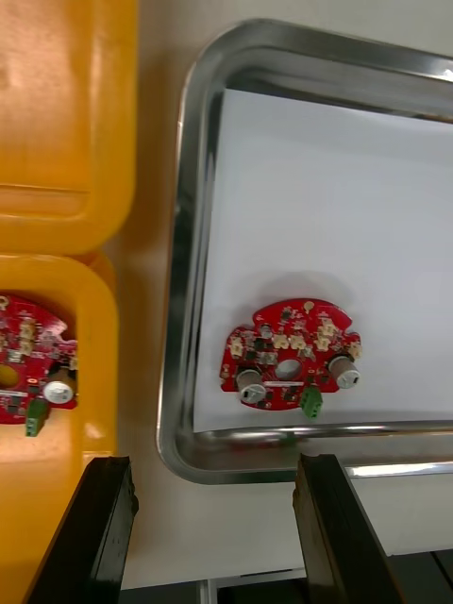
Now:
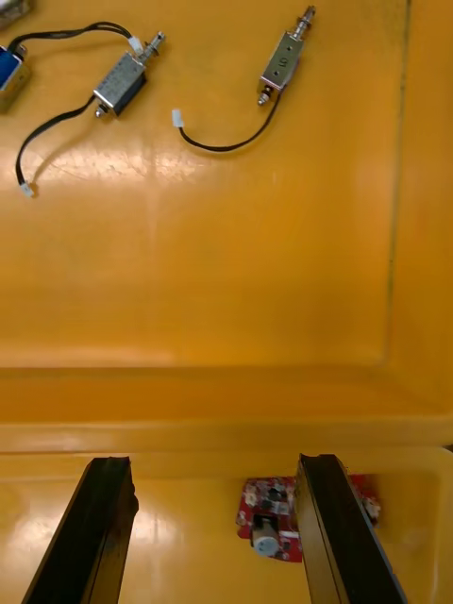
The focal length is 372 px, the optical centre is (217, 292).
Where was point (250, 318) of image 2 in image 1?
out of view
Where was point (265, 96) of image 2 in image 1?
out of view
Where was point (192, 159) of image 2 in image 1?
out of view
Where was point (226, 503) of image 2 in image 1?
out of view
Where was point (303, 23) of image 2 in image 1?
out of view
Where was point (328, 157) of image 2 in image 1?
out of view
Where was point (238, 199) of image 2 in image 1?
out of view
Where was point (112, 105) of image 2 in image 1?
out of view
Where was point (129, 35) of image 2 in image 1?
out of view
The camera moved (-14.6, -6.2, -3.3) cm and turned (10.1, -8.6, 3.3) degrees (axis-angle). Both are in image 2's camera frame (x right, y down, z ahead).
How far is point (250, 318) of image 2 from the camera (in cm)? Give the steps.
Match in image 1: out of view, so can't triangulate
Depth by eye ≈ 23.6 cm
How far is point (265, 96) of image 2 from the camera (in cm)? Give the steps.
Match in image 1: out of view, so can't triangulate
Depth by eye ≈ 20.9 cm
